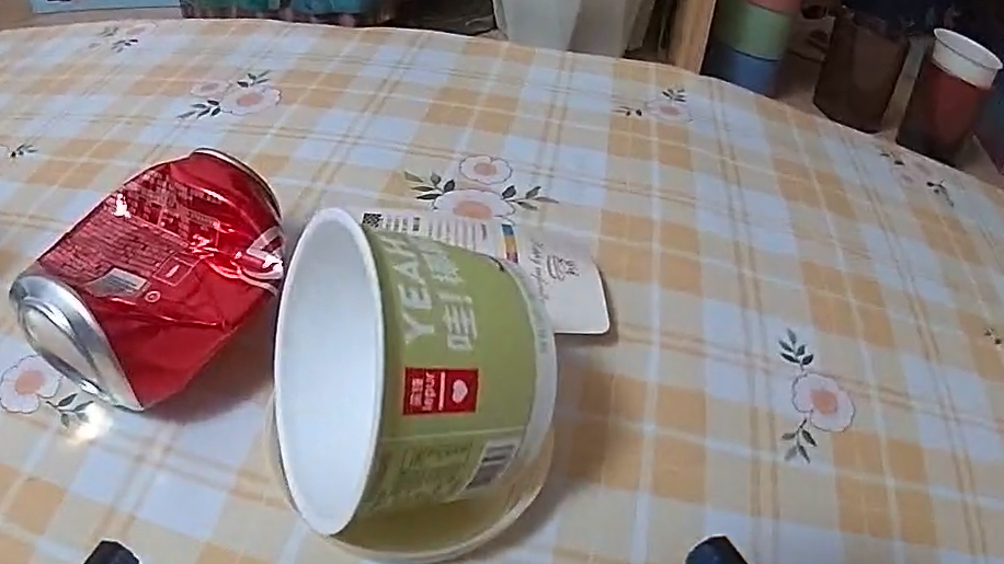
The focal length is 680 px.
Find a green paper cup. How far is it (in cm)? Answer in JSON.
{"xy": [411, 348], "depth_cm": 15.0}
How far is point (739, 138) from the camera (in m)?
0.378
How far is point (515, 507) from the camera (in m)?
0.198
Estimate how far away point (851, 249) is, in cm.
30.9
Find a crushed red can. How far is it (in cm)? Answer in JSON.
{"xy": [161, 274], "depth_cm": 23.5}
